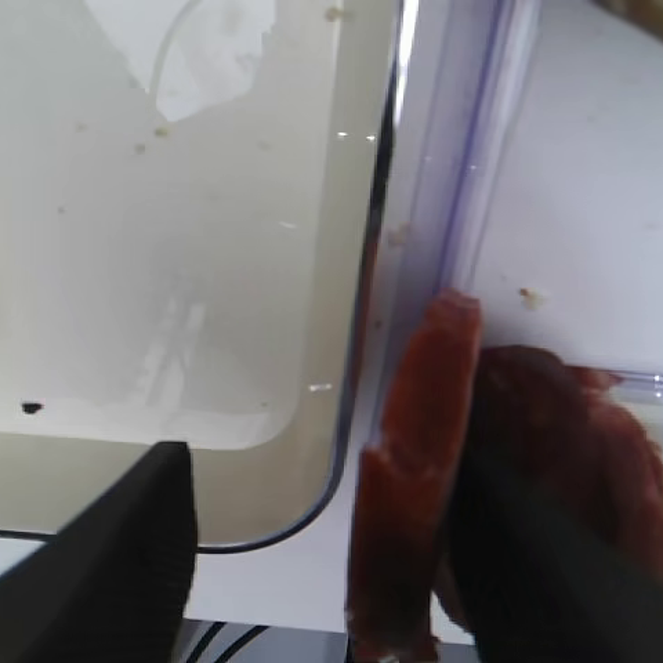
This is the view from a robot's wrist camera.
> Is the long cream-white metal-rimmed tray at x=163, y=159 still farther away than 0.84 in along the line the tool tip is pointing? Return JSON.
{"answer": true}
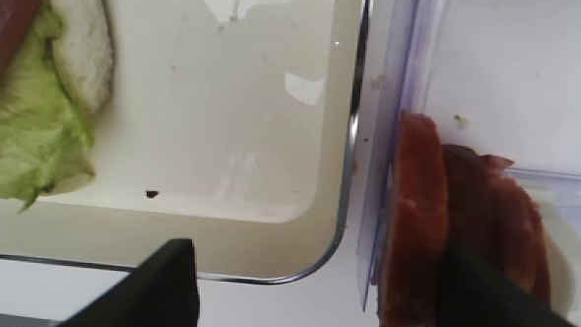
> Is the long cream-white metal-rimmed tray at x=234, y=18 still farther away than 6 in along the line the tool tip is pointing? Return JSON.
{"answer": false}
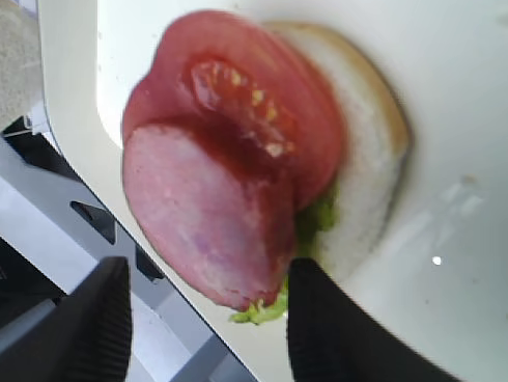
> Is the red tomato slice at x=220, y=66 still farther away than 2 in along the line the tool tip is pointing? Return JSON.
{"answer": false}
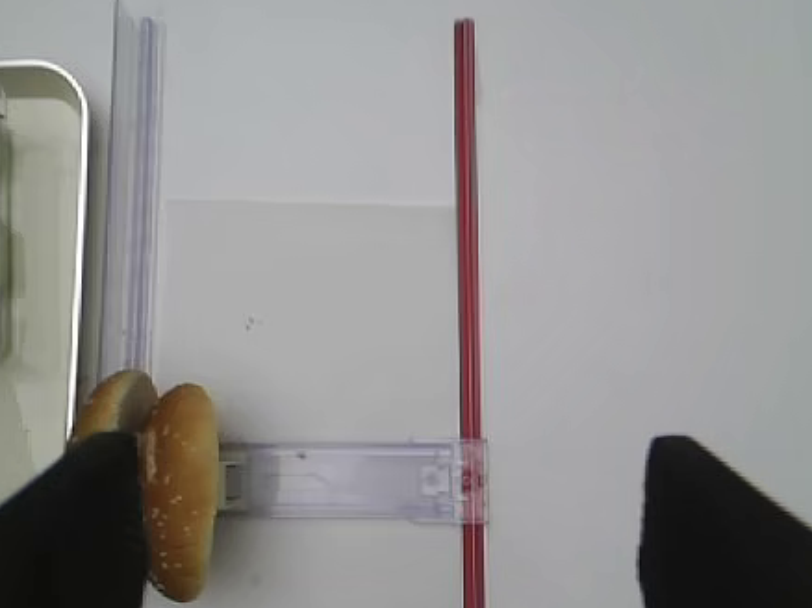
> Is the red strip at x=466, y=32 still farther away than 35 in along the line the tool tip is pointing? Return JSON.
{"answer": false}
